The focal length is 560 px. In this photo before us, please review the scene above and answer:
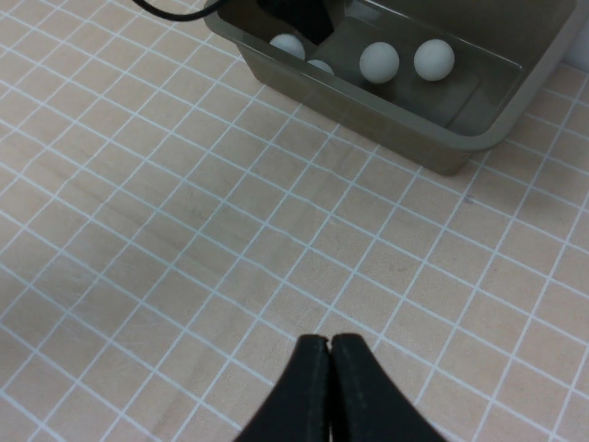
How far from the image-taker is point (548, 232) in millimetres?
485

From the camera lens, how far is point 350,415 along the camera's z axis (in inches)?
3.30

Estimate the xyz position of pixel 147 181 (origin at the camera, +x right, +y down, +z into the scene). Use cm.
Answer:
(-14.2, -3.8, 54.6)

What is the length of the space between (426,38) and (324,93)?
0.172 meters

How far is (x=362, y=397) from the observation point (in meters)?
0.087

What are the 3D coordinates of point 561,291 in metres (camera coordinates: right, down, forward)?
(0.223, 0.059, 0.458)

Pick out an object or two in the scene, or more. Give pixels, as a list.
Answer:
- box (372,125)

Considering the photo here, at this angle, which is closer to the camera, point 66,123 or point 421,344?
point 421,344

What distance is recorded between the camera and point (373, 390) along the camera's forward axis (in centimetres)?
8.9

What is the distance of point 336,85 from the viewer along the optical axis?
0.467 m

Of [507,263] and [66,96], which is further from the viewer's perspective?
[66,96]

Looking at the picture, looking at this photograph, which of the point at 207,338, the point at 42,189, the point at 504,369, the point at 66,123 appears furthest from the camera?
the point at 66,123

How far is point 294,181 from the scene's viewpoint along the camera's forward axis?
1.747 feet

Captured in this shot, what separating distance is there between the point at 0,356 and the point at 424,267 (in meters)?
0.363

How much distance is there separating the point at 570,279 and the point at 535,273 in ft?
0.091

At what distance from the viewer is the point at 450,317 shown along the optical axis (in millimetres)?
454

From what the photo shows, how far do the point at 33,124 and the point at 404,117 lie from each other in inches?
15.30

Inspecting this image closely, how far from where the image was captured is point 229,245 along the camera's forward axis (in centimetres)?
50.4
